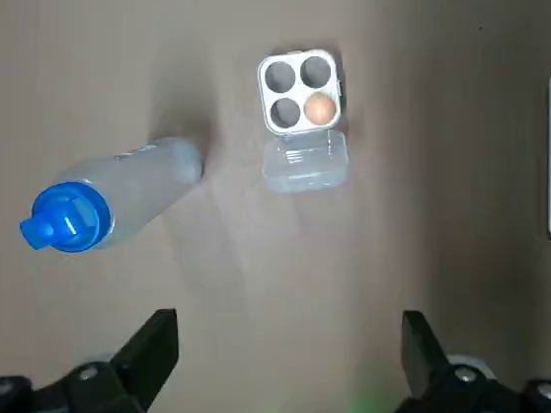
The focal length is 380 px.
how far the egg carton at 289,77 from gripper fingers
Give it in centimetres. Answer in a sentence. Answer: The egg carton at 289,77 is located 40.8 centimetres from the end effector's fingertips.
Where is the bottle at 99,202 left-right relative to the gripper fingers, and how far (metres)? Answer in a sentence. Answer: The TCP must translate sideways to align with the bottle at 99,202, by 0.180 metres to the left.
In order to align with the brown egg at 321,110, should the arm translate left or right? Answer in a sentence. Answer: In the photo, the brown egg at 321,110 is found to the right of the gripper.
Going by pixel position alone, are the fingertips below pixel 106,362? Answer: No.
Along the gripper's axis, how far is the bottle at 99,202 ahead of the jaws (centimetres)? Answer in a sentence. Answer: For the fingertips to be even with the bottle at 99,202, the arm must advance 17.5 centimetres.
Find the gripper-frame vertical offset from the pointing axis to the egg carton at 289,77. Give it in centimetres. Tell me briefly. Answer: The gripper should go 15.7 centimetres up.
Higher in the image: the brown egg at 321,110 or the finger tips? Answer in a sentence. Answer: In the image, the brown egg at 321,110 appears higher than the finger tips.
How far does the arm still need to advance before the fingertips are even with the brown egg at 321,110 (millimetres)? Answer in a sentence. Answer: Only counting the approach direction, the brown egg at 321,110 is forward of the fingertip plane by 344 millimetres.
